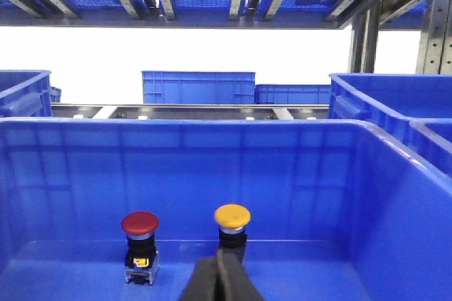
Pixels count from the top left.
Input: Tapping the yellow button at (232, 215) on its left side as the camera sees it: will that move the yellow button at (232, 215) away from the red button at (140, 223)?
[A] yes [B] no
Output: [A]
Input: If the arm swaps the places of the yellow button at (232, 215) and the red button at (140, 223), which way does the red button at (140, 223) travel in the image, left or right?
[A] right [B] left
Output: [A]
